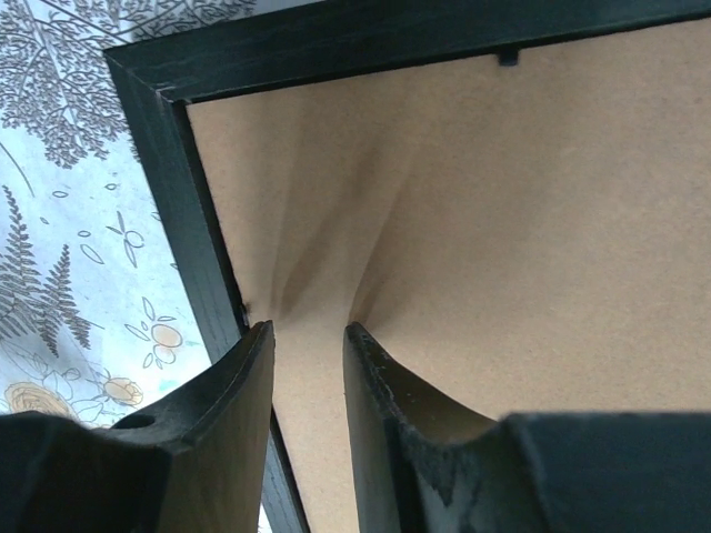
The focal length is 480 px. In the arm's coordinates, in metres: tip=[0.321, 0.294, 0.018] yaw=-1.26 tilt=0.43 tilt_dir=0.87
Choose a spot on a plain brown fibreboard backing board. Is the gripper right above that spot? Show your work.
Plain brown fibreboard backing board: pixel (519, 213)
Where the gripper would land: (312, 320)
Error right in the picture: about 0.055 m
Error up in the picture: about 0.041 m
Picture right, in the arm's axes = (cos(yaw), sin(yaw)) = (cos(-1.26), sin(-1.26)) = (0.306, -0.952)
Picture up, in the arm's axes = (-sin(yaw), cos(yaw)) = (0.952, 0.306)
Move = error right * picture right + error up * picture up = 0.055 * (0.306, -0.952) + 0.041 * (0.952, 0.306) = (0.056, -0.040) m
New position = tip + move = (0.321, 0.294) + (0.056, -0.040) = (0.377, 0.254) m
Length of the move = sqrt(0.056^2 + (-0.040)^2) = 0.069 m
Lined up (within 0.02 m)? 0.069 >= 0.02, so no
